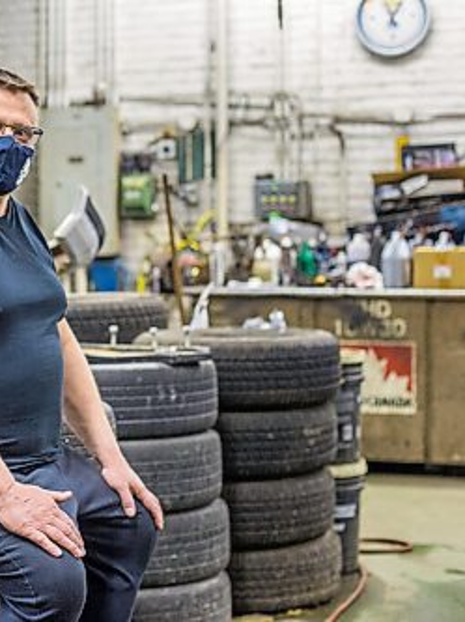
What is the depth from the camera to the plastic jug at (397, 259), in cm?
662.9
